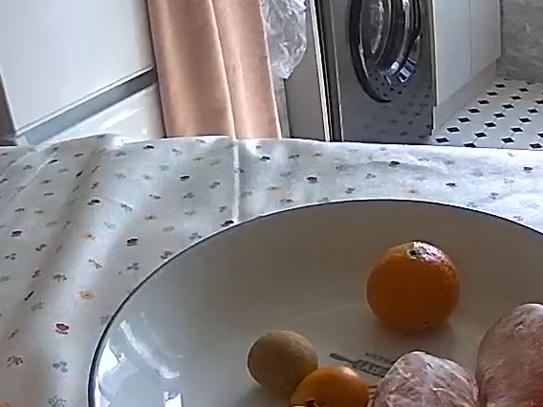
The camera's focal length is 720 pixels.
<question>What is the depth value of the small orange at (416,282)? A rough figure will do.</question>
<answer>The depth is 28 cm.</answer>
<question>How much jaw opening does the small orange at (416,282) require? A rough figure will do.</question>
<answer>Maybe 4 cm.</answer>
